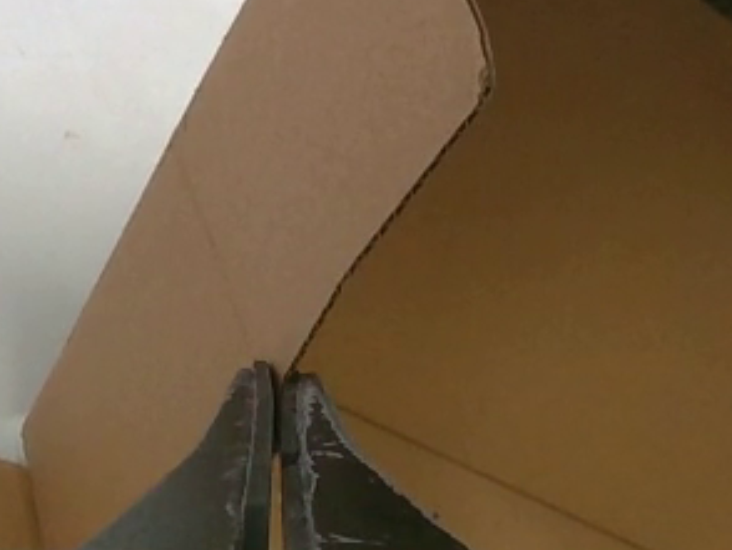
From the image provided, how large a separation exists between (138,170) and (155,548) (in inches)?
10.22

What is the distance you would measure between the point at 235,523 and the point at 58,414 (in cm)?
15.1

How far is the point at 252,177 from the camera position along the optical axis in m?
0.16

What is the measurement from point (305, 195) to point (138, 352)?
6.6 centimetres

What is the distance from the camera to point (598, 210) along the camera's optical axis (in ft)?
0.75

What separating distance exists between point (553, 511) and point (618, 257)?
0.333 feet

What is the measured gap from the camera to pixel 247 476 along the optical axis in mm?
101

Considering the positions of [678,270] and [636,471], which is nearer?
[678,270]

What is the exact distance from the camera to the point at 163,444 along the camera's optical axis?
0.17m

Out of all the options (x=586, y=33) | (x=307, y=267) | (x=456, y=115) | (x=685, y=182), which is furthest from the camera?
(x=685, y=182)

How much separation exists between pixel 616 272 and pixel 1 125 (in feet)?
0.65

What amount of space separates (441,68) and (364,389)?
15.6 centimetres

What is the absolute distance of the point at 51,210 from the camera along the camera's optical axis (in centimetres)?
29.8

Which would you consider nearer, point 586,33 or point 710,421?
point 586,33

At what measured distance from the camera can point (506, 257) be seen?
236 mm

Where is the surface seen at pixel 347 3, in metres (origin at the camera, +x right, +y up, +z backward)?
(-0.003, 0.039, -0.142)

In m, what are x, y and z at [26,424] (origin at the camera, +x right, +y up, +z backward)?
(-0.089, -0.039, -0.248)

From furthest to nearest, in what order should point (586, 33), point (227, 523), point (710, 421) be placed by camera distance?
point (710, 421)
point (586, 33)
point (227, 523)

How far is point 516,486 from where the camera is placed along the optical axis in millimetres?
297

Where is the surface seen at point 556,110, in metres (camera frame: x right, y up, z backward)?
(0.039, 0.034, -0.207)

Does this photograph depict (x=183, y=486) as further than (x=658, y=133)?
No

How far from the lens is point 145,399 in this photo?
7.27 inches

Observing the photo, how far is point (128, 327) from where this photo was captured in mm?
197
